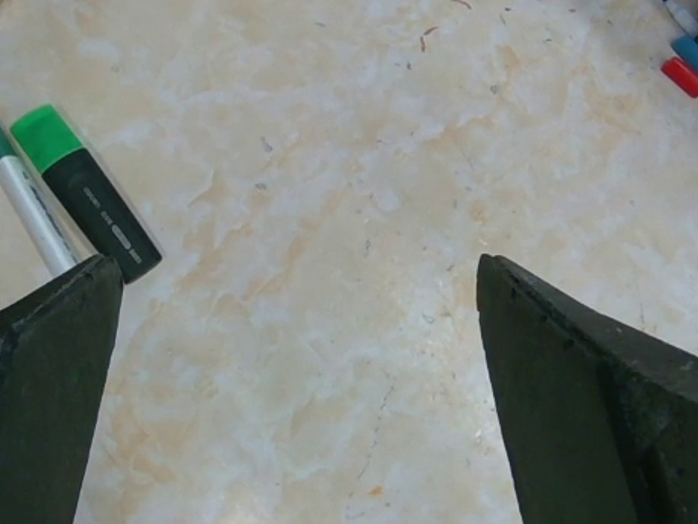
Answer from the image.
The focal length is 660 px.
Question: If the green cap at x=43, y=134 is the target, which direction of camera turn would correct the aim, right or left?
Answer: left

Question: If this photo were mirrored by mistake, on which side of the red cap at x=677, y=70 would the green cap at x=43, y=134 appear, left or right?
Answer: right

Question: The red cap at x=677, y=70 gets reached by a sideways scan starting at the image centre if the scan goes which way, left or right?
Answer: right

